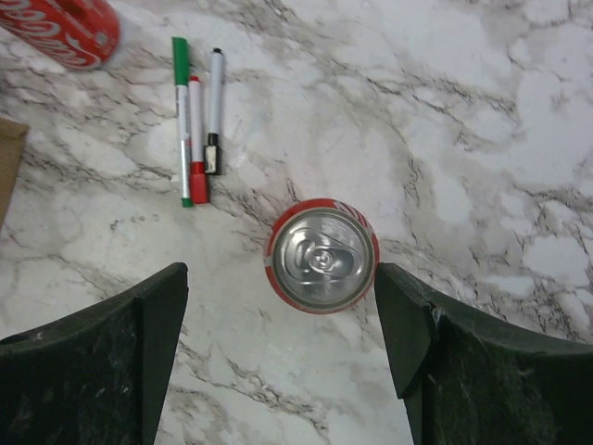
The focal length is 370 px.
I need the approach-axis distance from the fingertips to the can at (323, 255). 2.8 centimeters
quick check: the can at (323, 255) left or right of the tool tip Right
